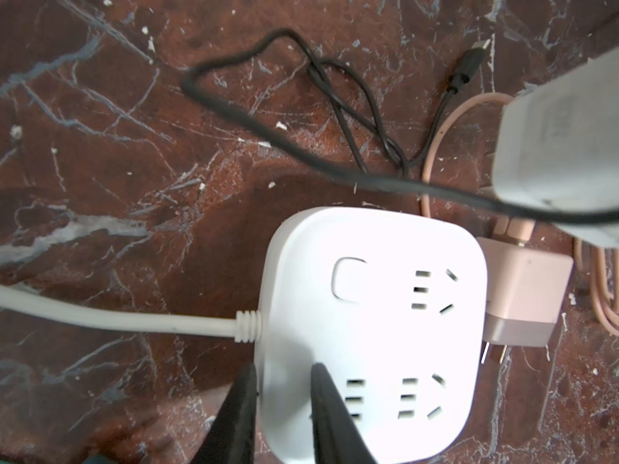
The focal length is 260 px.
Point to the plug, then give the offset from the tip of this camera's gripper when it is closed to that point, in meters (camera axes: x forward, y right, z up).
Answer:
(577, 140), offset (-0.030, 0.069, 0.069)

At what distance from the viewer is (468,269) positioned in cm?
11.5

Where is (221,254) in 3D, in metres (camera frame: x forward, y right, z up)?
(0.114, -0.040, -0.009)

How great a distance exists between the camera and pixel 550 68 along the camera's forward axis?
0.568 ft

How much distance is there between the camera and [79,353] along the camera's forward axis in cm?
9.7

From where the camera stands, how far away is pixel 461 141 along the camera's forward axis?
0.15 m

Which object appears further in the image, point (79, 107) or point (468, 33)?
point (468, 33)

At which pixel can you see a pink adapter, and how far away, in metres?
(524, 297), 0.134 metres

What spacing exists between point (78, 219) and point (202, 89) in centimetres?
7.1

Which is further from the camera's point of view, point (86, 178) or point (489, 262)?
point (489, 262)

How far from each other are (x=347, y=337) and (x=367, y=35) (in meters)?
0.13

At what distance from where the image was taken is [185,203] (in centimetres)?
10.8

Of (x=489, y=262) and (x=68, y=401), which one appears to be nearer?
(x=68, y=401)

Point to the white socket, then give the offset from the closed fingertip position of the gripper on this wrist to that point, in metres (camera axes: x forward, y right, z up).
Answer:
(377, 329), offset (0.011, 0.036, 0.015)

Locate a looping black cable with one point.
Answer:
(315, 161)

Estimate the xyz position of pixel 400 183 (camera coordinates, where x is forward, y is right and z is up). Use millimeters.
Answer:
(142, 46, 24)

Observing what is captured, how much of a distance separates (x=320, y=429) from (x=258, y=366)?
3.5 cm

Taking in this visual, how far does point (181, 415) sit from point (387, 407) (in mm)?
88

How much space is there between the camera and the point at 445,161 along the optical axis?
151mm

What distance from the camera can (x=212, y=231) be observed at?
4.41 inches

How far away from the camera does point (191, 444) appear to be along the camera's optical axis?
11.4cm
